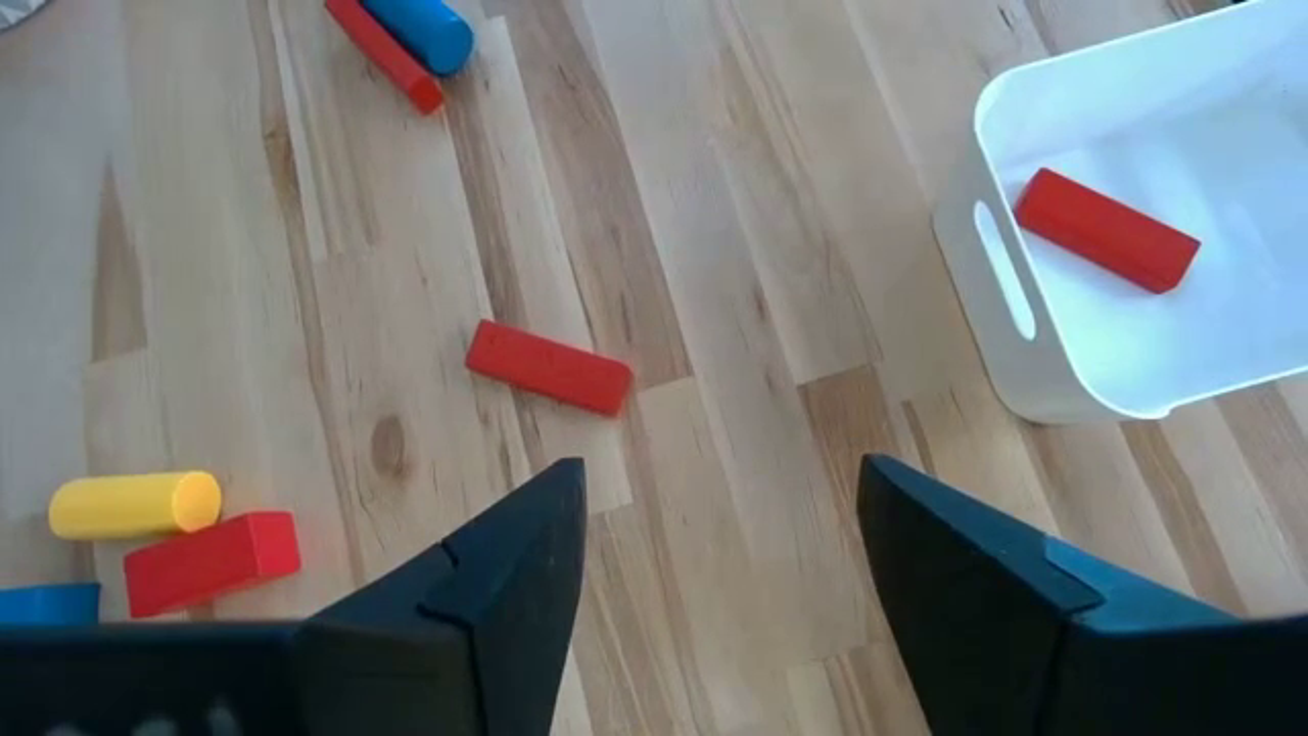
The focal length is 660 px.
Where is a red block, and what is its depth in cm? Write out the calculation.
Location: (1114, 236)
Edge pixels: (1026, 192), (1185, 271)
Apparent span = sqrt((1185 - 1026)^2 + (271 - 192)^2) = 178 px
True span: about 7.8 cm
Distance = focal length * true span / apparent span = 660 * 7.8 / 178 = 28.9 cm
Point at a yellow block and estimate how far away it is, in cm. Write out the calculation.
Location: (111, 508)
Edge pixels: (133, 477), (136, 534)
Apparent span = sqrt((136 - 133)^2 + (534 - 477)^2) = 57 px
True span: about 2.6 cm
Distance = focal length * true span / apparent span = 660 * 2.6 / 57 = 30.1 cm
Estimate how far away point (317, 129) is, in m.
0.36
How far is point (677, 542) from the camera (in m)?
0.30
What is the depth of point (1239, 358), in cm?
29.9
